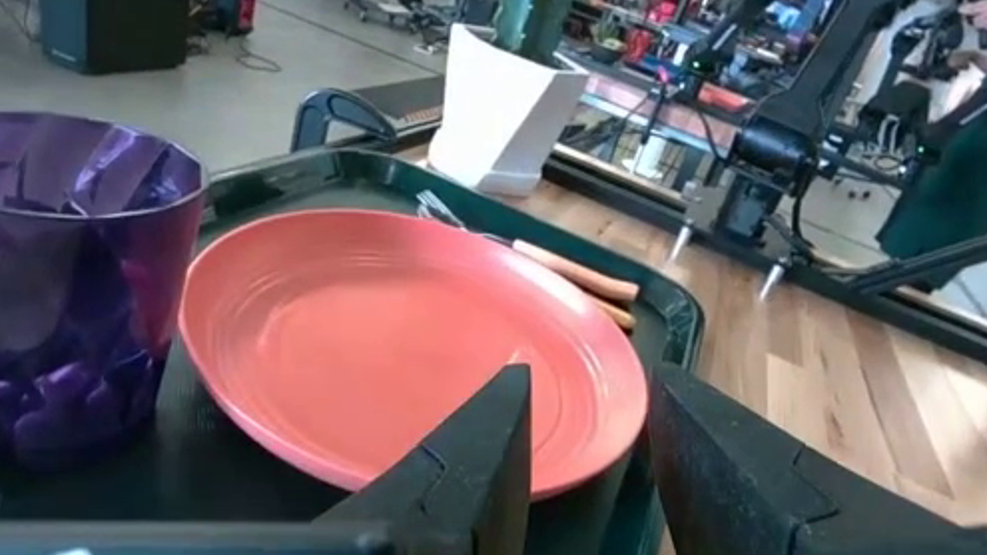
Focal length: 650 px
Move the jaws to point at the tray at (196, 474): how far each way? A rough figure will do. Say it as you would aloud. Left fifteen centimetres; down eleven centimetres.
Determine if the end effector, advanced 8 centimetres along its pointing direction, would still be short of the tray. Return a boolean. True
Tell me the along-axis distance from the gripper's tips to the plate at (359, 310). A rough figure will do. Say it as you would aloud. Twenty-seven centimetres.
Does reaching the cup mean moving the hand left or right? Left.
